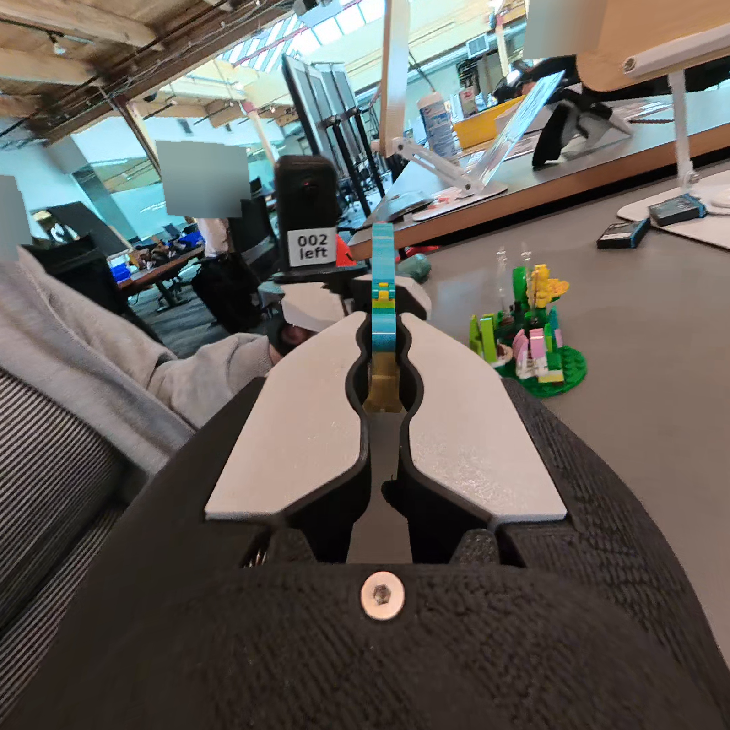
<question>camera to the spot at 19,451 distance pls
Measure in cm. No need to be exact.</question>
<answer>Somewhere near 28 cm.</answer>
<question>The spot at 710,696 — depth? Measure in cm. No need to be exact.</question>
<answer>Looks like 4 cm.</answer>
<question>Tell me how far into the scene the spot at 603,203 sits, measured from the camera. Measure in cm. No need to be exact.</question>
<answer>Estimated at 51 cm.</answer>
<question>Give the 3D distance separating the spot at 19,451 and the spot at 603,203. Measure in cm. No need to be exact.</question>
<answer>Best guess: 70 cm.</answer>
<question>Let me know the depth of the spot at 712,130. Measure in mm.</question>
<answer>461 mm.</answer>
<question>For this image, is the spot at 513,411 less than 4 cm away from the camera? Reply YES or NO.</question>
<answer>NO.</answer>
